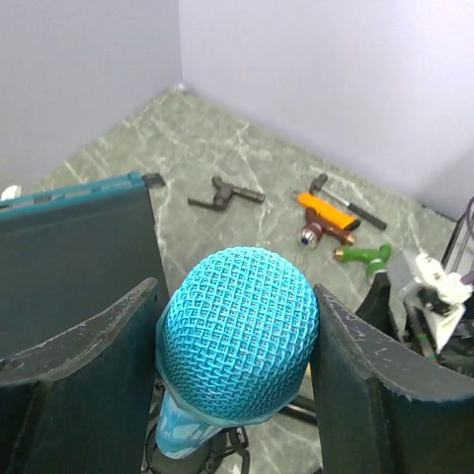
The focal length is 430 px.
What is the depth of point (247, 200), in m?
0.812
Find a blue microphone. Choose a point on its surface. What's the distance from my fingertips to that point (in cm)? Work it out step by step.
Where the fingertips would meet: at (238, 289), depth ~ 14.9 cm
Blue microphone: at (237, 323), depth ~ 11.5 cm
Forward = object depth - fingertip depth = 11.5 - 14.9 = -3.4 cm
Right of the fingertips ~ 0.1 cm
Down from the fingertips ~ 0.5 cm
Total distance = sqrt(forward**2 + right**2 + down**2) = sqrt((-3.4)**2 + 0.1**2 + 0.5**2) = 3.4 cm
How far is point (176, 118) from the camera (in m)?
0.939
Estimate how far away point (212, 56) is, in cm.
93.0
